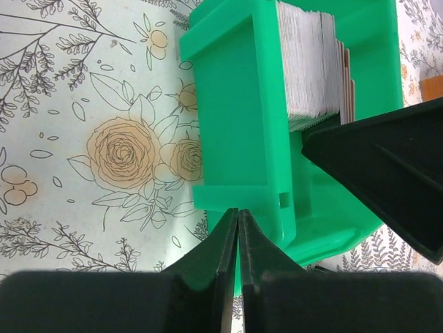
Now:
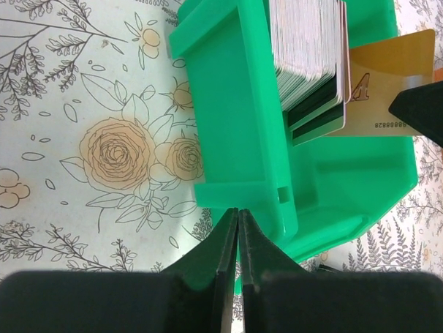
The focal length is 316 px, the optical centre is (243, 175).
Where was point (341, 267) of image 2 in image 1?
[335, 268]
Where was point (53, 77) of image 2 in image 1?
[63, 76]
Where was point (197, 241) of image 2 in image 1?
[198, 240]
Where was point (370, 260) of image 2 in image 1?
[362, 262]
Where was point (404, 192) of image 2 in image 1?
moved
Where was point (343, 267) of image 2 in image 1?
[337, 268]
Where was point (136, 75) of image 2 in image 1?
[143, 75]
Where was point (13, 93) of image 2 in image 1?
[23, 90]
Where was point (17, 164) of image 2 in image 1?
[25, 161]
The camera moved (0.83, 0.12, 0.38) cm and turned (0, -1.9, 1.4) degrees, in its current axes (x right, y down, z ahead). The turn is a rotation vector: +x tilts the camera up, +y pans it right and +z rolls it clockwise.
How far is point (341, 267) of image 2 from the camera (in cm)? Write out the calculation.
Match in image 1: (335, 268)
Lens distortion: small
Corrected for the turn = (335, 268) rotated by (0, 1.9, -1.4) degrees = (349, 267)
Parallax in x = 349 - 341 = 8 px, too small to triangulate
Estimated depth: about 27.5 cm
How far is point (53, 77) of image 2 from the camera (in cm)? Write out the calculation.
Match in image 1: (63, 76)
Lens distortion: small
Corrected for the turn = (63, 76) rotated by (0, 1.9, -1.4) degrees = (74, 82)
Parallax in x = 74 - 53 = 21 px
Pixels from centre = 74 - 243 = -169 px
Depth = (focal length * move right - pixels from centre * move ahead) / parallax = (316 * 0.83 - (-169) * 0.38) / 21 = (262.28 - (-64.22)) / 21 = 326.5 / 21 = 15.5 cm
